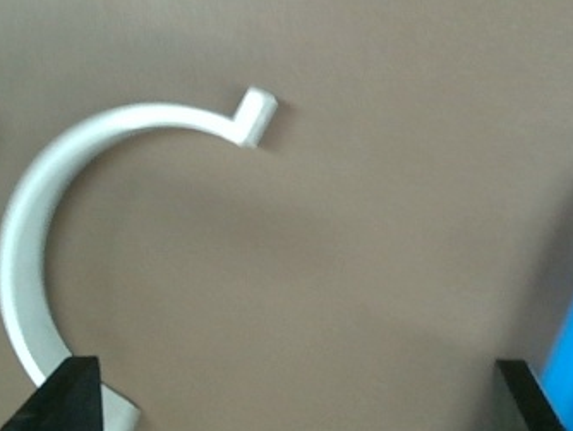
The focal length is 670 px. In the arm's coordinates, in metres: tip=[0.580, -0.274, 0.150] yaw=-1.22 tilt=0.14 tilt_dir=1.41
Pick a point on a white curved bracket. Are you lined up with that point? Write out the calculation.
White curved bracket: at (42, 349)
Going straight down, the gripper lands at: (356, 265)
Offset right in the picture ≈ -0.153 m
Offset up in the picture ≈ -0.040 m
Picture right, in the arm's axes = (cos(yaw), sin(yaw)) = (cos(-1.22), sin(-1.22)) = (0.344, -0.939)
Picture up, in the arm's axes = (-sin(yaw), cos(yaw)) = (0.939, 0.344)
Move = offset right × picture right + offset up × picture up = -0.153 × (0.344, -0.939) + (-0.040) × (0.939, 0.344) = (-0.090, 0.130) m
New position = tip + move = (0.580, -0.274) + (-0.090, 0.130) = (0.490, -0.144) m
Distance to move = √((-0.090)² + 0.130²) = 0.158 m
Lined up (within 0.02 m)? 0.158 ≥ 0.02, so no
